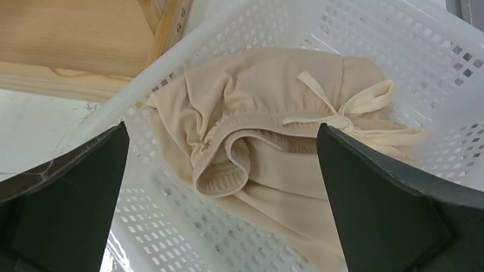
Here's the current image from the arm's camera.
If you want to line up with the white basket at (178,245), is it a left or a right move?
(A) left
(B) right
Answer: A
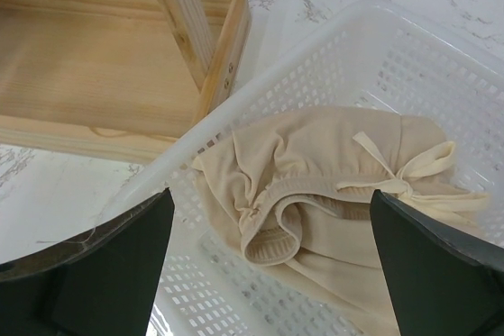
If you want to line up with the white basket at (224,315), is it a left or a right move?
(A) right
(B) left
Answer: B
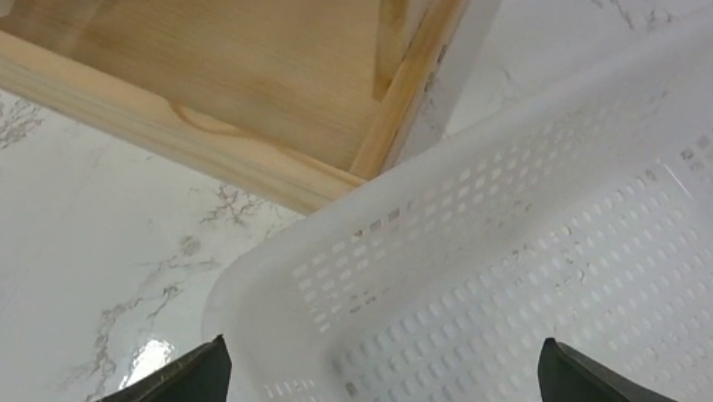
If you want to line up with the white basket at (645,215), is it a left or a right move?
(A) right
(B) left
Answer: A
